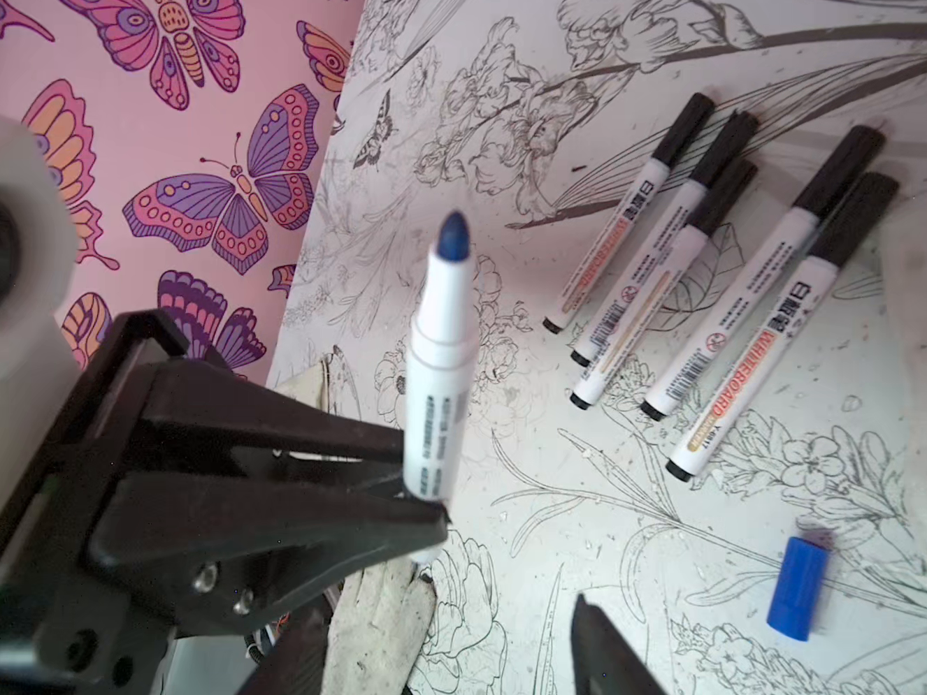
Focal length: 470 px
How far in front of the tool tip does the blue pen cap at (x=803, y=559) sit along the approach axis, ignoring sideways offset (m)? Roughly is fine.
Answer:
0.07
Is the target, the blue pen cap at (x=803, y=559), left or right of where the fingers are?
Answer:
right
How far left or right should I steer the arm to line up with the black pen cap at (x=701, y=105) (m)? Roughly is fine. Use signs: + is left.
Answer:
-0.13
Give the up/down error between the gripper's forward axis and the black pen cap at (x=701, y=105), measured in the wrist camera view. [m] Roughly is fine. Count up as positive.
Answer:
0.09
Estimate how much forward motion is left before the fingertips come level with the black pen cap at (x=701, y=105). [m] Roughly is fine.
Answer:
0.21
